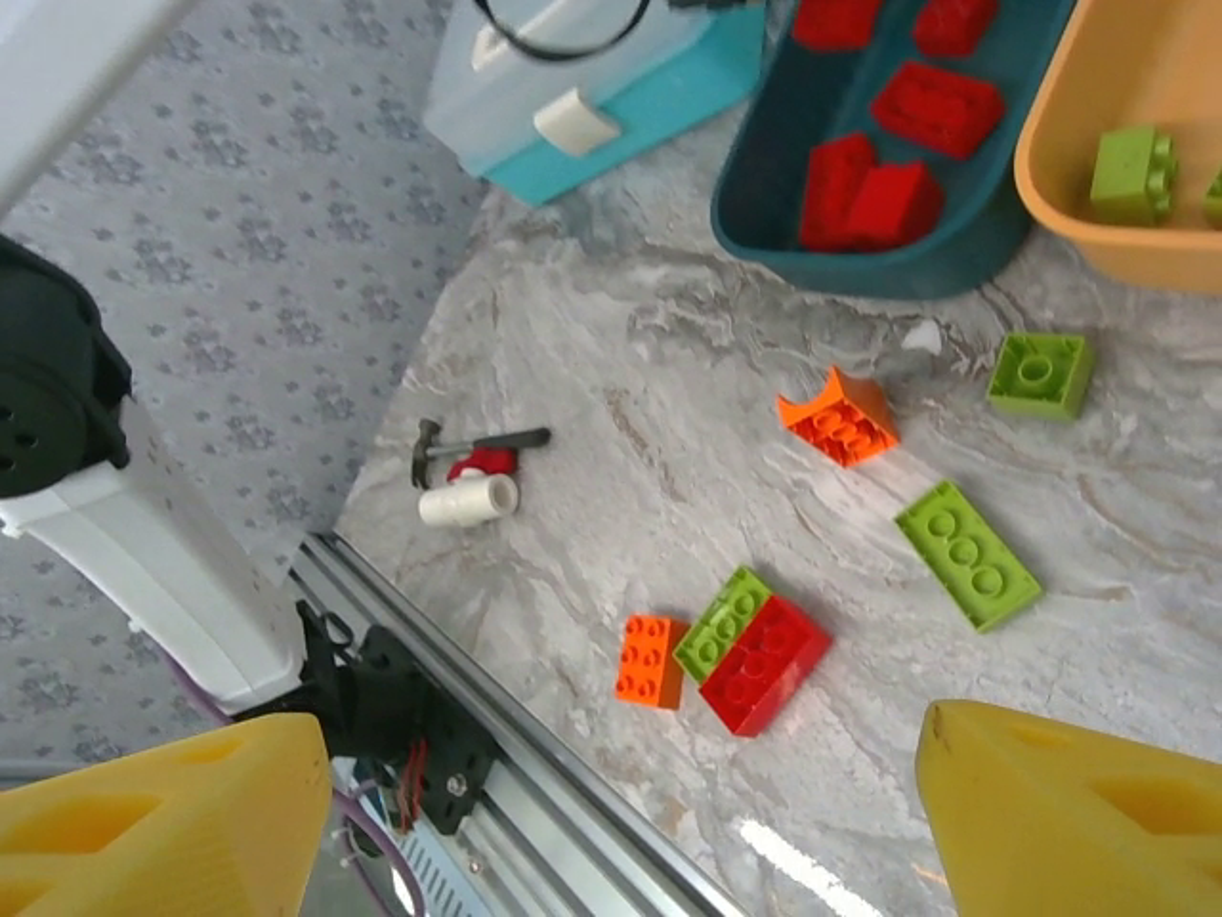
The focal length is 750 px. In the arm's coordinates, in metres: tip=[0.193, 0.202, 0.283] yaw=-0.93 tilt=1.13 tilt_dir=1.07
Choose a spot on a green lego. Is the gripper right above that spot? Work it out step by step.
Green lego: pixel (986, 581)
Where the gripper would land: (1112, 826)
Gap right in the picture ≈ -0.016 m
Gap up in the picture ≈ 0.094 m
Picture right, in the arm's axes = (cos(yaw), sin(yaw)) = (cos(-0.93), sin(-0.93)) = (0.598, -0.802)
Picture up, in the arm's axes = (-sin(yaw), cos(yaw)) = (0.802, 0.598)
Move = gap right * picture right + gap up * picture up = -0.016 * (0.598, -0.802) + 0.094 * (0.802, 0.598) = (0.066, 0.069) m
Target = tip + move = (0.193, 0.202) + (0.066, 0.069) = (0.259, 0.271) m
Length of the move = sqrt(0.066^2 + 0.069^2) = 0.095 m
Lined up (within 0.02 m)? 0.095 >= 0.02, so no
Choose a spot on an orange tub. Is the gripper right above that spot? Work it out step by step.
Orange tub: pixel (1138, 62)
Where the gripper would land: (1112, 826)
Gap right in the picture ≈ 0.111 m
Gap up in the picture ≈ 0.301 m
Picture right, in the arm's axes = (cos(yaw), sin(yaw)) = (cos(-0.93), sin(-0.93)) = (0.598, -0.802)
Picture up, in the arm's axes = (-sin(yaw), cos(yaw)) = (0.802, 0.598)
Move = gap right * picture right + gap up * picture up = 0.111 * (0.598, -0.802) + 0.301 * (0.802, 0.598) = (0.308, 0.091) m
Target = tip + move = (0.193, 0.202) + (0.308, 0.091) = (0.501, 0.293) m
Length of the move = sqrt(0.308^2 + 0.091^2) = 0.321 m
Lined up (within 0.02 m)? 0.321 >= 0.02, so no
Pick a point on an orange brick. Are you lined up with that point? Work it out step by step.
Orange brick: pixel (652, 677)
Where the gripper would land: (1112, 826)
Gap right in the picture ≈ -0.192 m
Gap up in the picture ≈ 0.083 m
Picture right, in the arm's axes = (cos(yaw), sin(yaw)) = (cos(-0.93), sin(-0.93)) = (0.598, -0.802)
Picture up, in the arm's axes = (-sin(yaw), cos(yaw)) = (0.802, 0.598)
Move = gap right * picture right + gap up * picture up = -0.192 * (0.598, -0.802) + 0.083 * (0.802, 0.598) = (-0.048, 0.204) m
Target = tip + move = (0.193, 0.202) + (-0.048, 0.204) = (0.145, 0.406) m
Length of the move = sqrt((-0.048)^2 + 0.204^2) = 0.210 m
Lined up (within 0.02 m)? 0.210 >= 0.02, so no
